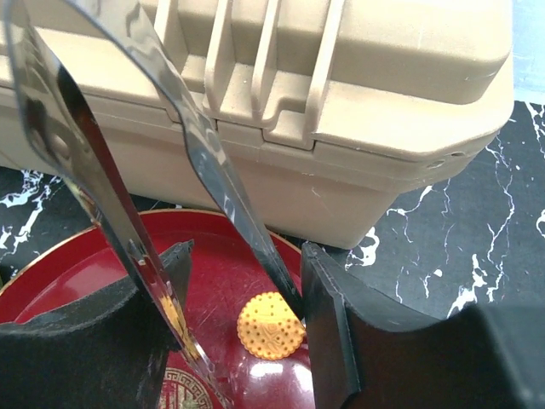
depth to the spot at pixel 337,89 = 133mm.
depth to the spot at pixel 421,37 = 115mm.
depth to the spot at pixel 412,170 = 138mm.
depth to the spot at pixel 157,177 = 263mm.
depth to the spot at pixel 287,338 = 243mm.
